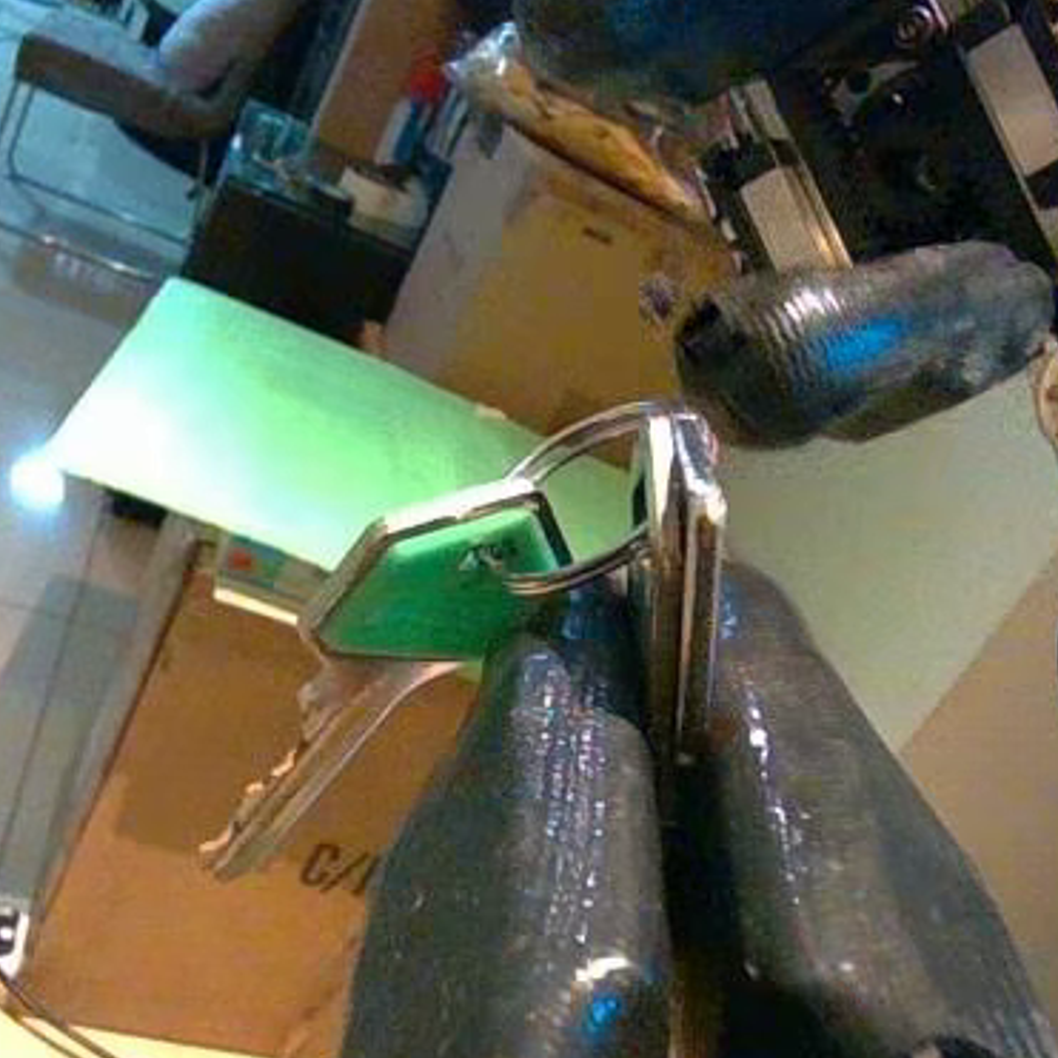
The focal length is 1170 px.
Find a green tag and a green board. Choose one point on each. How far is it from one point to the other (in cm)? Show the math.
Green tag: pixel (417, 594), depth ≈ 10.0 cm
Green board: pixel (269, 434), depth ≈ 88.7 cm
Offset in the image plane ≈ 18.5 cm
Depth offset = 88.7 - 10.0 = 78.7 cm
Distance = √(offset in the image plane² + depth offset²) = √(18.5² + 78.7²) = 80.8 cm
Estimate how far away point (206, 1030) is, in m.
0.97
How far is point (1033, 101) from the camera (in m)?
0.16
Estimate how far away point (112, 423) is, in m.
0.80
